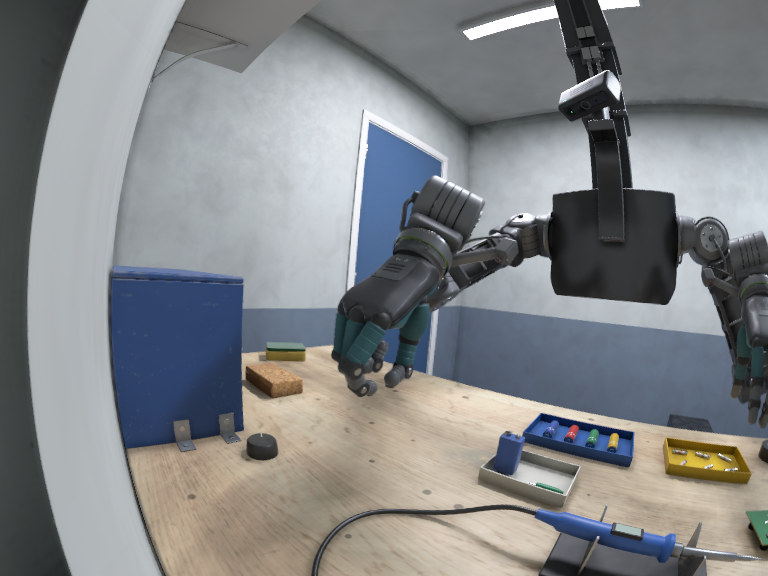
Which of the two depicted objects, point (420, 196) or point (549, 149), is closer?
point (420, 196)

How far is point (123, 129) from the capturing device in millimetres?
84

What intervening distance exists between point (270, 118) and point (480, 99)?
164.2 cm

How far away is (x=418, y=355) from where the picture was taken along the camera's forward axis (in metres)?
2.288

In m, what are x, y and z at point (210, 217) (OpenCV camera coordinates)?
(-0.701, -0.285, 1.178)

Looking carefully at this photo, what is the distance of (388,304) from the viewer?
0.269 m

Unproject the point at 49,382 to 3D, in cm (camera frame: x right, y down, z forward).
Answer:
(-2.1, 0.6, 1.3)

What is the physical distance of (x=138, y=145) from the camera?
910 millimetres

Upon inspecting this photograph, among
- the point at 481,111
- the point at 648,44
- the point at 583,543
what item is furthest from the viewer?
the point at 481,111

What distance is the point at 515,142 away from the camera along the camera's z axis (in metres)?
2.330

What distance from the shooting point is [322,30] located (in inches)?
56.36

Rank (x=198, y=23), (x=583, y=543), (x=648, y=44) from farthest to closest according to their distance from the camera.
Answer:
(x=648, y=44) > (x=198, y=23) > (x=583, y=543)

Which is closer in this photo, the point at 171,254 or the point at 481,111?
the point at 171,254

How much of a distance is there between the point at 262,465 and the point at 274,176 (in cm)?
133.0

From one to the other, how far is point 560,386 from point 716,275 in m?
1.861

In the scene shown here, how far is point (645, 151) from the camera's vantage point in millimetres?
1628

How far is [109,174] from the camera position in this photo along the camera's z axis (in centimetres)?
6.6

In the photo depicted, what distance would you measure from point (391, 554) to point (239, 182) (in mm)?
1391

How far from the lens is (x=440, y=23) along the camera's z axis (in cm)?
137.0

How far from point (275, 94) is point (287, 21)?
3.013ft

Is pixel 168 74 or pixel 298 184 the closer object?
pixel 168 74

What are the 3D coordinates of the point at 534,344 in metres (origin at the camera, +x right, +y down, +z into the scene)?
(1.107, 0.415, 2.217)

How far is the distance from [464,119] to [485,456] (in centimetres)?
277.4
